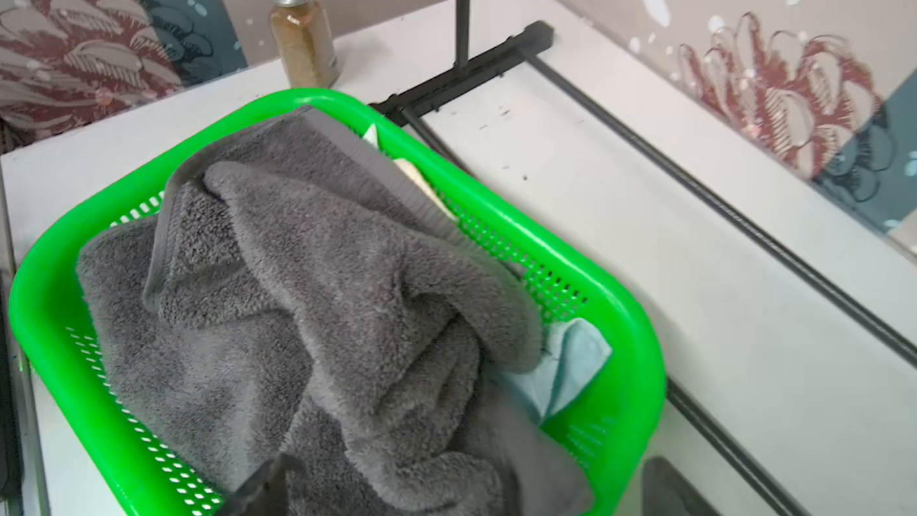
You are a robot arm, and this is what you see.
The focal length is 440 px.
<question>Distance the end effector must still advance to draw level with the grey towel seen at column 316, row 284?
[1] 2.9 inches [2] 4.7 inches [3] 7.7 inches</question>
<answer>2</answer>
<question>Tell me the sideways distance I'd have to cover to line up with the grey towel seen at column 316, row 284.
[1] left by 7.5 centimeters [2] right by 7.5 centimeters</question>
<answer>1</answer>
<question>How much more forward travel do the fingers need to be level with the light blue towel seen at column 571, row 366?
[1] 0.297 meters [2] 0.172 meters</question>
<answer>2</answer>
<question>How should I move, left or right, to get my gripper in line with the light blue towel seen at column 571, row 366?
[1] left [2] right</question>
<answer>2</answer>
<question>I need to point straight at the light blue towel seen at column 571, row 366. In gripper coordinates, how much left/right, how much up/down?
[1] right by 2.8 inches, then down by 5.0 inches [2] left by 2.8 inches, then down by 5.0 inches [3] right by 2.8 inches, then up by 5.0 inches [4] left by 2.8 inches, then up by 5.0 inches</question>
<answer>1</answer>
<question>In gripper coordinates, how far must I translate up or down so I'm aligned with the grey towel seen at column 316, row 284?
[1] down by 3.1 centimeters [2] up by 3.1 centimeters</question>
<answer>1</answer>
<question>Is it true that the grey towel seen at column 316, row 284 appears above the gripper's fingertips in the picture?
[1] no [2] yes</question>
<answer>2</answer>
